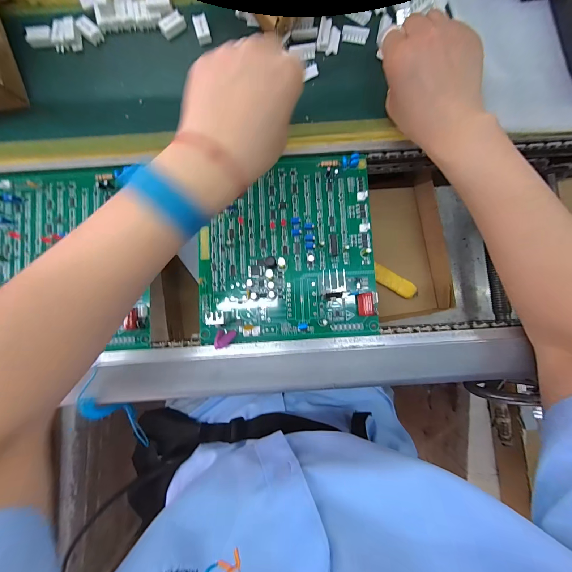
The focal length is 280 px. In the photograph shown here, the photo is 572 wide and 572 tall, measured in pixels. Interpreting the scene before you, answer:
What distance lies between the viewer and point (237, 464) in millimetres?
237

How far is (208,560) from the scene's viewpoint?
0.180 metres

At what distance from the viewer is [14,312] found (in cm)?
14.5

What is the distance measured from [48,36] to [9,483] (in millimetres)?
409

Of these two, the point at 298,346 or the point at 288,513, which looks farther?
the point at 298,346

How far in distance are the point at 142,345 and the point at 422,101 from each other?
1.099 ft

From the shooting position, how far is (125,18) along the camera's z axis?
0.298 metres

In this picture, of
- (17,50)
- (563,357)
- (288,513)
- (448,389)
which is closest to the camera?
(288,513)

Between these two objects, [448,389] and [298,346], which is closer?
[298,346]

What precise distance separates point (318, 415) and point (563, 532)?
0.242m

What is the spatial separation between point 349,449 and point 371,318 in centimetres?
11.9

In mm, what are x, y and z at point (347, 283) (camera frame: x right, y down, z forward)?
(62, -3, 282)

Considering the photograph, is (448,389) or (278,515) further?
(448,389)

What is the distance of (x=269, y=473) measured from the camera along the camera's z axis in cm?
22.3

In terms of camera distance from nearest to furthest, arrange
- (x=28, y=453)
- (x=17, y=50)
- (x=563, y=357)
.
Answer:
(x=28, y=453) < (x=563, y=357) < (x=17, y=50)

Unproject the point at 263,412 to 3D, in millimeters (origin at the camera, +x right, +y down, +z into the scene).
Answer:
(-30, 166, 366)

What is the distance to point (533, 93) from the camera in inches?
10.89

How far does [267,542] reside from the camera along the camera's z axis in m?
0.182

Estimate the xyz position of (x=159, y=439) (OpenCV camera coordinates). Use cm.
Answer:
(-17.7, 21.4, 38.8)

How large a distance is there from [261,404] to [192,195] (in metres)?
0.300

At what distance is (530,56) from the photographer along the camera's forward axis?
0.941ft

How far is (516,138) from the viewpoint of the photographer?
290mm

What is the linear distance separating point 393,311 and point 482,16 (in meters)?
0.343
